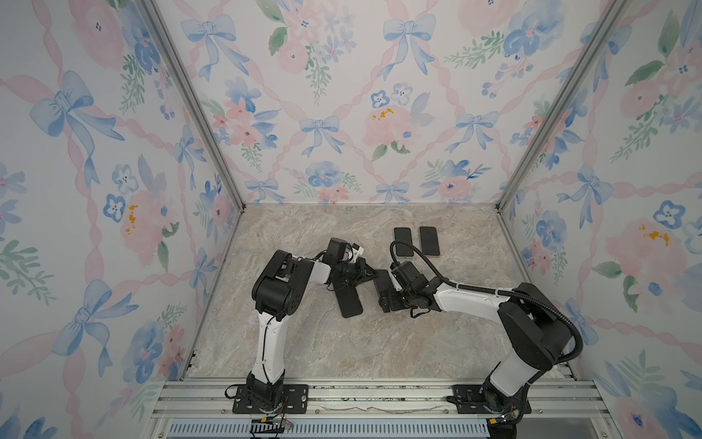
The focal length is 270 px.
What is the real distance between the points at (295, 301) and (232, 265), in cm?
59.2
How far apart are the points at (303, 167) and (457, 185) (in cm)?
66.7
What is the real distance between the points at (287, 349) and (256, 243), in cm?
45.1
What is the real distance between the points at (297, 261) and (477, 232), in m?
0.82
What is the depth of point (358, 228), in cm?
115.5
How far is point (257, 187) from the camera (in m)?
1.19
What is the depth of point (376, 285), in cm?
95.3
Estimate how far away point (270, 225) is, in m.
1.16
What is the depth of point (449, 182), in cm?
118.5
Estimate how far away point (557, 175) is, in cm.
93.4
